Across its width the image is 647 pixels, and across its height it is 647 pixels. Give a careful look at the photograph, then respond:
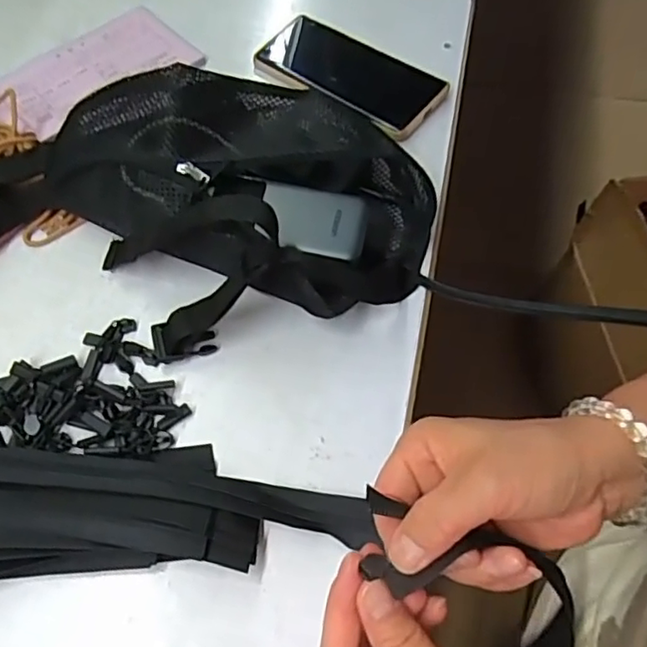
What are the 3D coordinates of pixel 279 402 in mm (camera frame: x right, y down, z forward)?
(-31, 53, 404)

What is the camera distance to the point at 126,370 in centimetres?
40.1

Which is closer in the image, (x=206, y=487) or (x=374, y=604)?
(x=374, y=604)

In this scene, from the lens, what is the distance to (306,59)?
53.3 centimetres

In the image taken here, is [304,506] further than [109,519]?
Yes

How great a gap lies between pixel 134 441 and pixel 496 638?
0.834 ft

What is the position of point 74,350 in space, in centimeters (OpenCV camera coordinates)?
(-17.8, 1.9, 40.9)

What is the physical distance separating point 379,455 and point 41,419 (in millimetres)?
218

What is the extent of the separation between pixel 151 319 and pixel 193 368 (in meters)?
0.05

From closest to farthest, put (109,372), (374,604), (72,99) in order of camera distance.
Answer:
(374,604) < (109,372) < (72,99)

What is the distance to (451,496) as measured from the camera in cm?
26.9

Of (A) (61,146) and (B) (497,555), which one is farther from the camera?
(A) (61,146)

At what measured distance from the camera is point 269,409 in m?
0.40

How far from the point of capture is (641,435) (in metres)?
0.29

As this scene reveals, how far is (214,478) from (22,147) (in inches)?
12.11

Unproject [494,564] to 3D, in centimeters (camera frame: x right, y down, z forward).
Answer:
(7.4, 10.7, 27.8)

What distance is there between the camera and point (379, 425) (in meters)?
0.40

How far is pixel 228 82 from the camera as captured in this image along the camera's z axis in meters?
0.48

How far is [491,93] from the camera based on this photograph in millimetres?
1747

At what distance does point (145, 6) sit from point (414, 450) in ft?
1.66

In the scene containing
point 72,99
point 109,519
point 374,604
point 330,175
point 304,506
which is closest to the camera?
point 374,604

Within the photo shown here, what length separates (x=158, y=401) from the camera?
384mm

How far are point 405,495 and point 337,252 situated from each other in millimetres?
168
